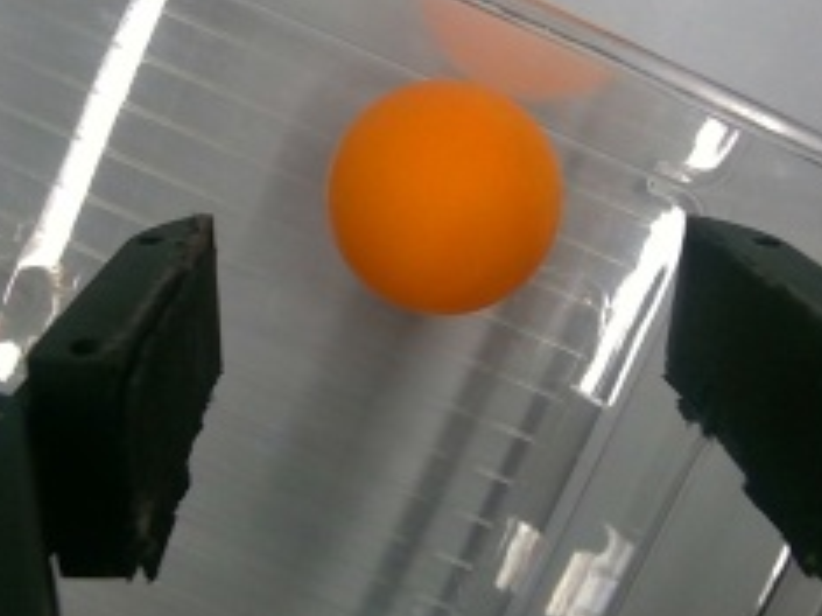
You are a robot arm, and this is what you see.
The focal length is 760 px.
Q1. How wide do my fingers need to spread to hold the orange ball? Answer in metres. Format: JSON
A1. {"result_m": 0.039}

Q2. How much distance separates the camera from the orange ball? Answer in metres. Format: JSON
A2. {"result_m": 0.121}

